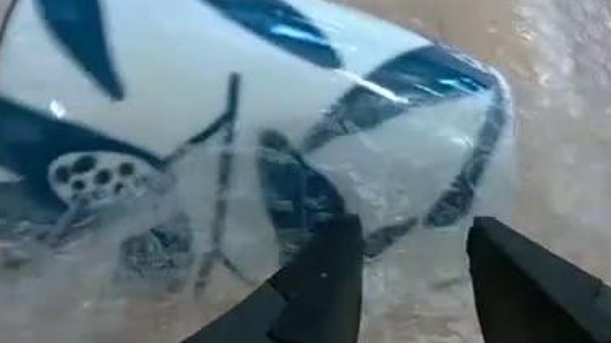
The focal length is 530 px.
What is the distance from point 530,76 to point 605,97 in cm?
2.9

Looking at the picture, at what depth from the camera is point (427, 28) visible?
0.585ft

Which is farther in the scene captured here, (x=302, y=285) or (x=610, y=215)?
(x=610, y=215)

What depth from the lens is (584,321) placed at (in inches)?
2.38

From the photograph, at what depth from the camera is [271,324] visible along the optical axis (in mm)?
65

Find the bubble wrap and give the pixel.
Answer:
(407,228)

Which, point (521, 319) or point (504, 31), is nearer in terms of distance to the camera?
point (521, 319)

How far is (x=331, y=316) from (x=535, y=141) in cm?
13.8

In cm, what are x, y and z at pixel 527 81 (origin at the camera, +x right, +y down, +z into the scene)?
(7.9, -3.2, 17.7)

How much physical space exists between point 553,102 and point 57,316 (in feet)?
0.584

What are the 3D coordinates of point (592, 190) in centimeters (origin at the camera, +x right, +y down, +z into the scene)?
(10.2, 0.7, 17.6)

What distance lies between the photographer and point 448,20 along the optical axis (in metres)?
0.178

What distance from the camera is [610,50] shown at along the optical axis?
0.178 meters

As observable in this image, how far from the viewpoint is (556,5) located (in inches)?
7.03

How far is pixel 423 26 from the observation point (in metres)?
0.178

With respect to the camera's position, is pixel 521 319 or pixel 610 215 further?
pixel 610 215

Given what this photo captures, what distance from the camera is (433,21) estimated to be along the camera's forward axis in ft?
0.586

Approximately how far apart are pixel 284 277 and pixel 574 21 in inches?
6.25
